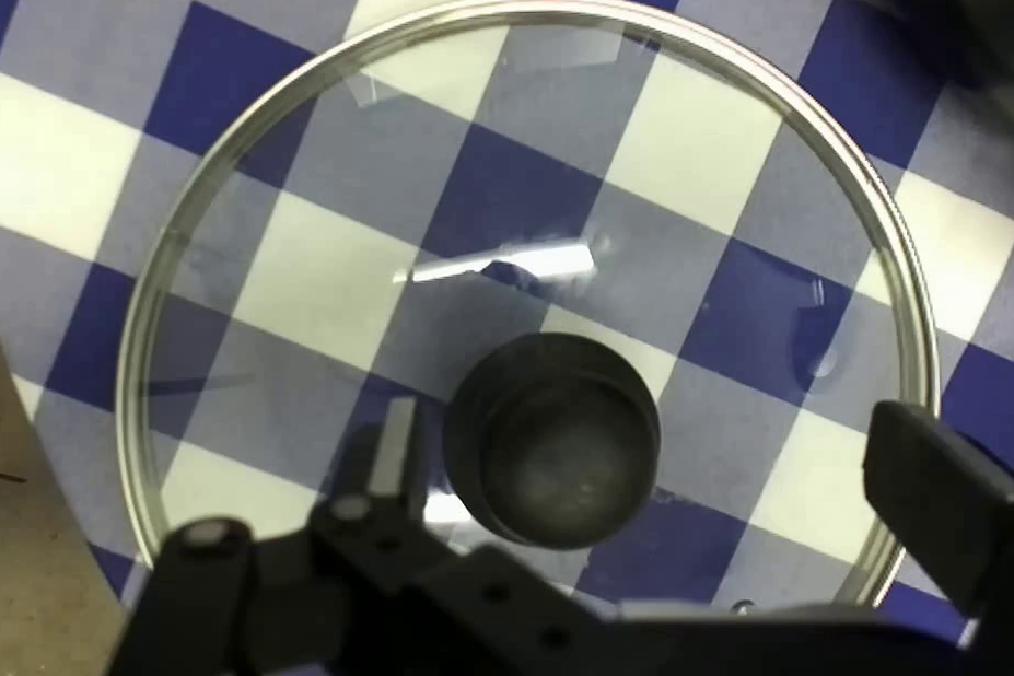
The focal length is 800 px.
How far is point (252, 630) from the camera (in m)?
0.105
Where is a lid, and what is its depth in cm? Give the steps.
Position in the image: (537, 164)
Edge pixels: (155, 250), (933, 344)
Apparent size = √((933 - 155)² + (344 - 250)²) = 784 px
True size ≈ 24.0 cm
Depth = focal length × true size / apparent size = 800 × 24.0 / 784 = 24.5 cm
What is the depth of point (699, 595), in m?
0.268
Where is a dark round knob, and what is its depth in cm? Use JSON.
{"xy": [551, 435], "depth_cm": 19.3}
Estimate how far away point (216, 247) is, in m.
0.240
